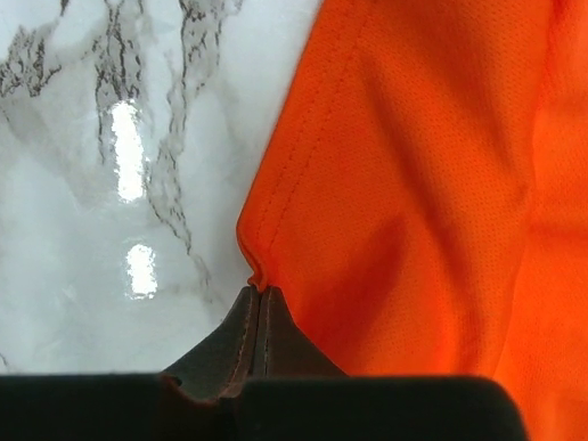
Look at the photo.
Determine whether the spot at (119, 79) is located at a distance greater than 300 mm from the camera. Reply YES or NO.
NO
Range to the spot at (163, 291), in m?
I'd estimate 0.161 m.
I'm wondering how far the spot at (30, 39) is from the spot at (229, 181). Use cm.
Straight line: 7.2 cm.
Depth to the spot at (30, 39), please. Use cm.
Its depth is about 12.9 cm.
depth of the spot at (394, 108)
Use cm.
Roughly 14.1 cm.
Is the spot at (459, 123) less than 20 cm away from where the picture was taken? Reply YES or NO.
YES
